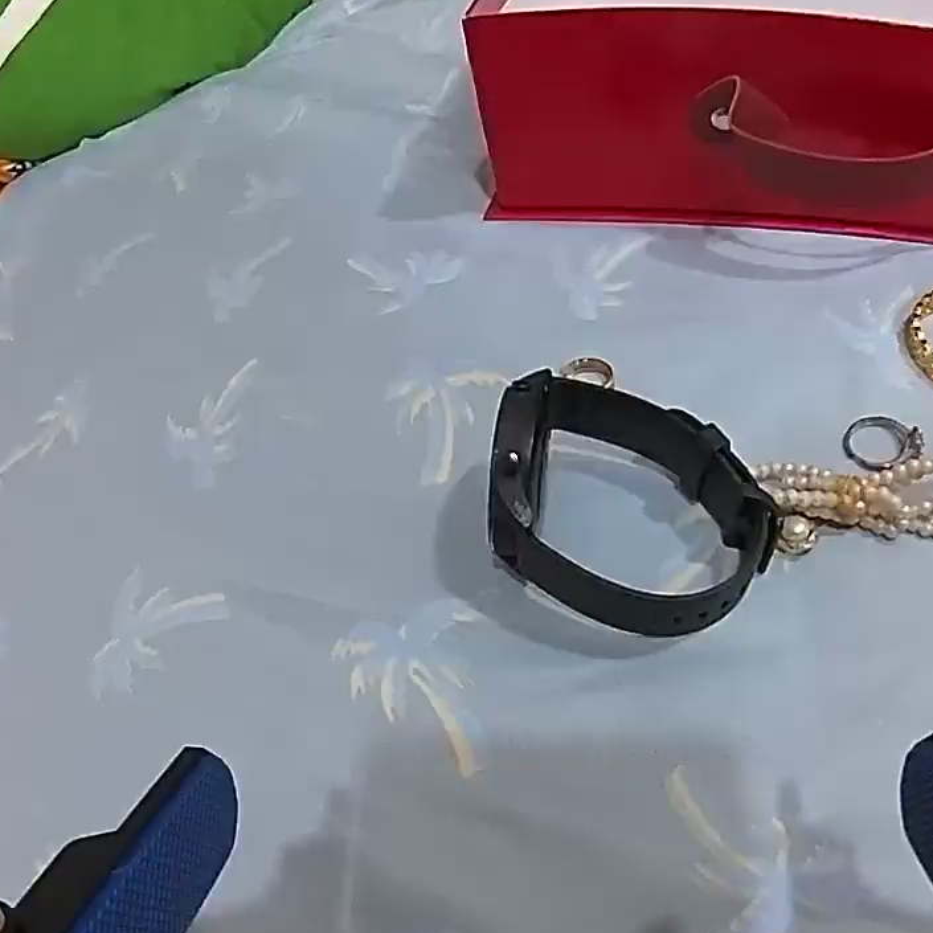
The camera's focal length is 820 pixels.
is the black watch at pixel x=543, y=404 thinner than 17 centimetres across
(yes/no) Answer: yes
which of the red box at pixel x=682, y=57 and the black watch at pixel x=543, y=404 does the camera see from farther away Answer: The red box, by depth.
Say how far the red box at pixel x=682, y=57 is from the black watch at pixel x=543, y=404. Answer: They're about 15.2 centimetres apart.
